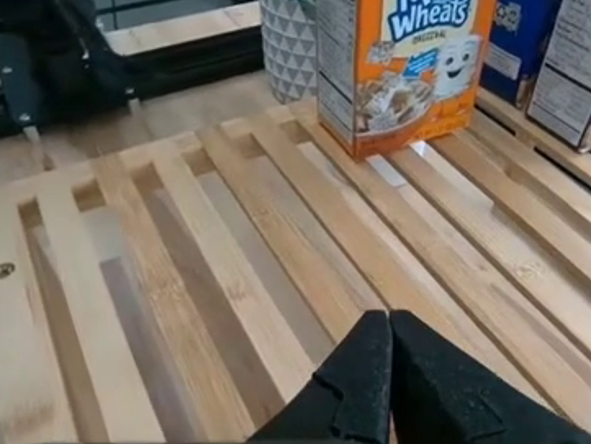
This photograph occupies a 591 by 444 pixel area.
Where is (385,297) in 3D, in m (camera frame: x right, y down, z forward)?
(0.037, 0.031, 0.211)

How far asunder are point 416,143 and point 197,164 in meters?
0.118

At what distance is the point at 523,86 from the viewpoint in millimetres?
296

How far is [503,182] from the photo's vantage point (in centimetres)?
26.1

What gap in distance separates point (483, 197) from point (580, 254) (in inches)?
2.12

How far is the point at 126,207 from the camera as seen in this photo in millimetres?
254

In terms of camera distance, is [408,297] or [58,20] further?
[58,20]

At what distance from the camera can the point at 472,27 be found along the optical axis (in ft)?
0.815

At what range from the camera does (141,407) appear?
0.599ft

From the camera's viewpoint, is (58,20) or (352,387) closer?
(352,387)

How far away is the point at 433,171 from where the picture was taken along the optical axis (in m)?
0.271

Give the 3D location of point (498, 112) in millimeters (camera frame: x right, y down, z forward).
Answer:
(122, -66, 309)

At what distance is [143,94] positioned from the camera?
62.7 cm

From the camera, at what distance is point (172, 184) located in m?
0.264

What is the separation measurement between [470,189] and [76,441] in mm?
205

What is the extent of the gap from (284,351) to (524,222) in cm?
13.1

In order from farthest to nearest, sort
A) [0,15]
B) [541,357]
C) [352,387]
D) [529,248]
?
[0,15], [529,248], [541,357], [352,387]

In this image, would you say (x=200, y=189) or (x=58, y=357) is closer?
(x=58, y=357)

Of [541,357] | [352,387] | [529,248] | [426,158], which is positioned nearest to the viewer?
[352,387]

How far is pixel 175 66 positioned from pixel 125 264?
0.466m

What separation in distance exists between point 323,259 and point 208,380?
0.071 meters

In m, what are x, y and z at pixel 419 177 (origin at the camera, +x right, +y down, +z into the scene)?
(0.064, -0.023, 0.267)

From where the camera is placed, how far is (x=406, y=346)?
0.083 metres
